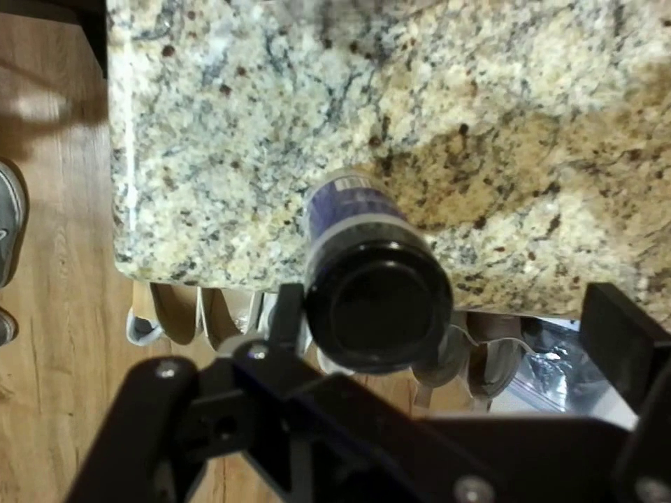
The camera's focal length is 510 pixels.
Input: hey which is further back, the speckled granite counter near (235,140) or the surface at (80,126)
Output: the surface at (80,126)
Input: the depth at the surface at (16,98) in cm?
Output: 103.5 centimetres
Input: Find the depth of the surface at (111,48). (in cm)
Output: 22.8 centimetres
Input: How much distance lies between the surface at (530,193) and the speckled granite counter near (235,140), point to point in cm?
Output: 14.6 centimetres
